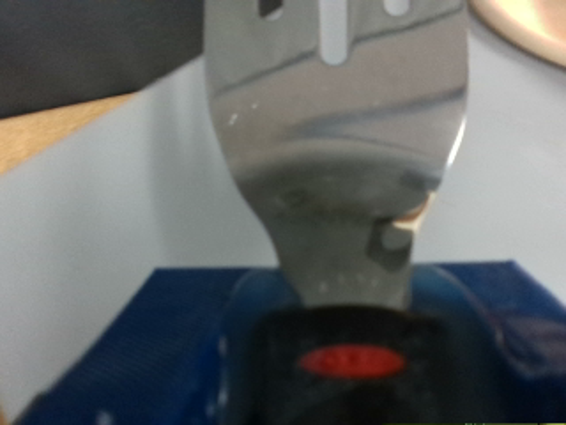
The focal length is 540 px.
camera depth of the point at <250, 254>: 16.5 centimeters
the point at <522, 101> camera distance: 17.4 centimeters
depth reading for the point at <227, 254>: 16.5 centimeters
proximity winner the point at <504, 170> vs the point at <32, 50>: the point at <504, 170>
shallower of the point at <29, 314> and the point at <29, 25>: the point at <29, 314>
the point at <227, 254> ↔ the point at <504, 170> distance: 8.9 centimeters
